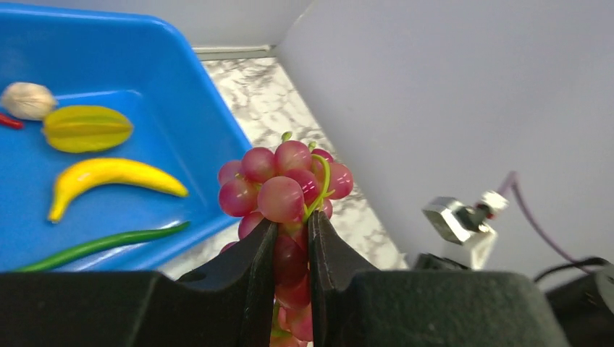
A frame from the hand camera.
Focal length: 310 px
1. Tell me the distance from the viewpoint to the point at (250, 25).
701 mm
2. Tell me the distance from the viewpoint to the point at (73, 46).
384 mm
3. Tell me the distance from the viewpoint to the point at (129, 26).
410 mm
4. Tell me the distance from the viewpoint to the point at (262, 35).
770 mm
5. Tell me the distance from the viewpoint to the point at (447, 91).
662 mm
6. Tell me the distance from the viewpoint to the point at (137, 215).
423 mm
